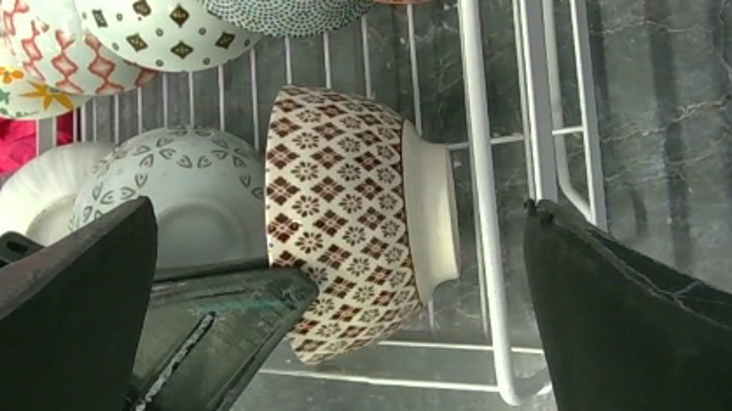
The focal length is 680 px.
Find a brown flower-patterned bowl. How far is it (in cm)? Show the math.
Pixel: (359, 195)
Opposite edges: (347, 94), (373, 341)
Span in the image = √((373 − 347)² + (341 − 94)²) = 248 px
Physical span ≈ 9.1 cm
Depth = focal length × physical span / span in the image = 680 × 9.1 / 248 = 25.0 cm
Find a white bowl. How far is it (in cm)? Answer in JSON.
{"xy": [200, 177], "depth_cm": 31.9}
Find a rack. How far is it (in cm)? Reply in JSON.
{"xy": [472, 343], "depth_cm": 34.7}
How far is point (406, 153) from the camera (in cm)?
24.6
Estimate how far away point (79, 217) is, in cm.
32.8
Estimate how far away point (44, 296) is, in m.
0.094
